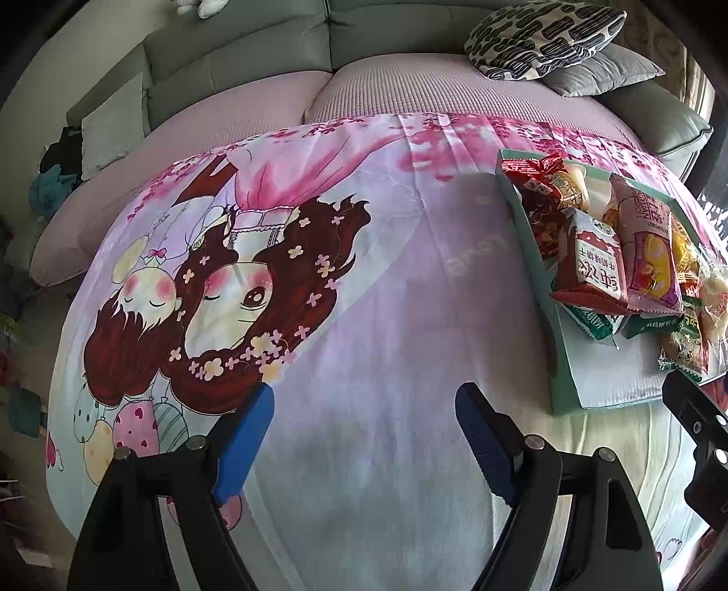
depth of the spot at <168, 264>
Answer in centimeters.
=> 21.7 centimeters.
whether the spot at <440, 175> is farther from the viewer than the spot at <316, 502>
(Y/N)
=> Y.
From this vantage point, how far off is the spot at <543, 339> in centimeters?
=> 14.6 centimeters.
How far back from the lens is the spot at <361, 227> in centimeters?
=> 20.5 centimeters.
